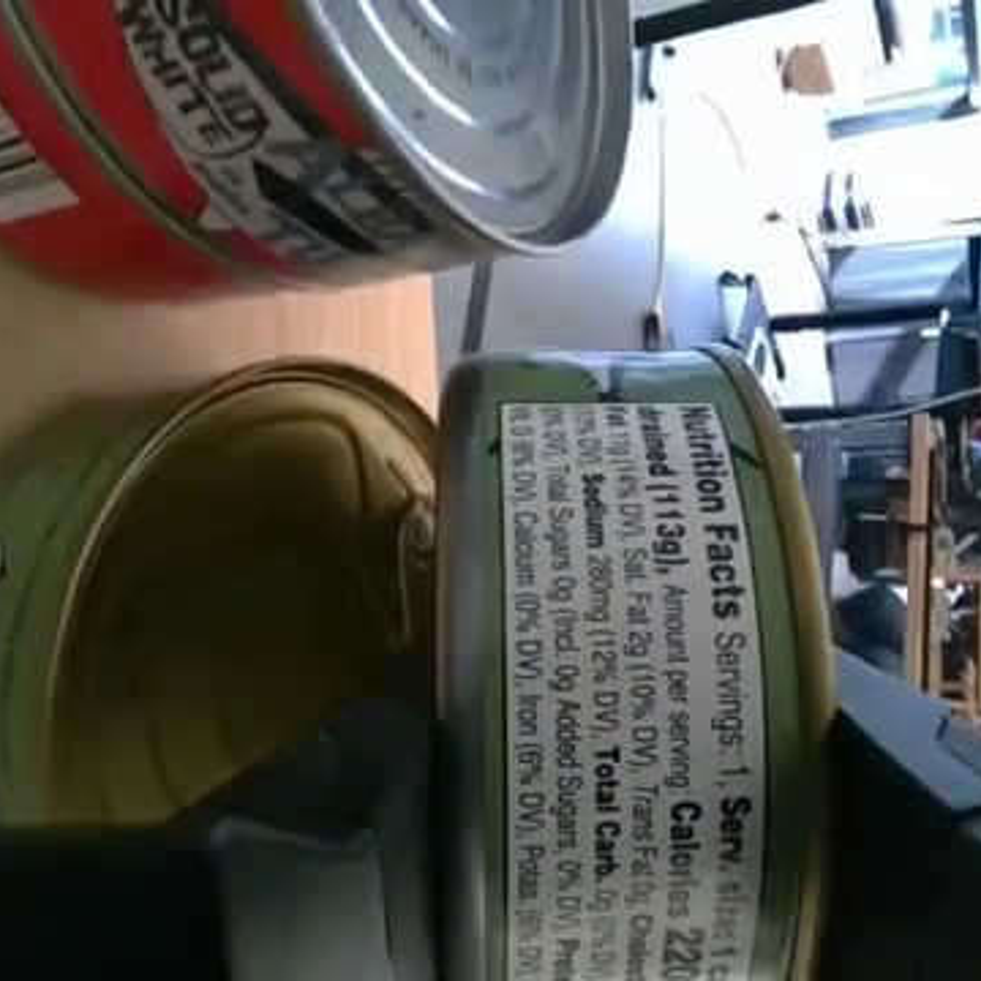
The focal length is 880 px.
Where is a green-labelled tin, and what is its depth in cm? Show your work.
Position in the image: (639, 698)
Edge pixels: (443, 669), (830, 664)
Apparent size = √((830 - 443)² + (669 - 664)²) = 387 px
Actual size ≈ 3.3 cm
Distance from the camera = focal length · actual size / apparent size = 880 · 3.3 / 387 = 7.5 cm
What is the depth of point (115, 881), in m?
0.03
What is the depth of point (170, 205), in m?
0.09
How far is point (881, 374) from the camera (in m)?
3.52
